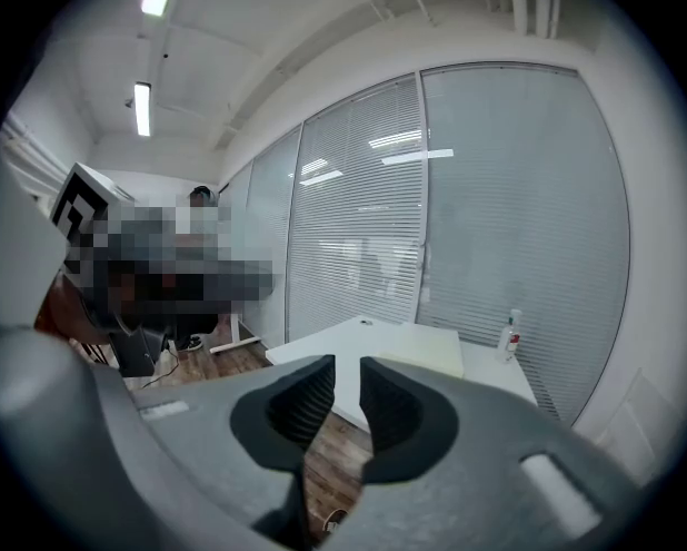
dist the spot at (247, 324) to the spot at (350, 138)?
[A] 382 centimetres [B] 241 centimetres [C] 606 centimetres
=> B
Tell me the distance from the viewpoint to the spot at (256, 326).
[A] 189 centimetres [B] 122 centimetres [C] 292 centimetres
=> A
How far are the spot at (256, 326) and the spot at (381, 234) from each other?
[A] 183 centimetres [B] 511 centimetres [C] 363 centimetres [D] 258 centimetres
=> A
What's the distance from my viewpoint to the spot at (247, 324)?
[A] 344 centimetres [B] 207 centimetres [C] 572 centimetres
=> B
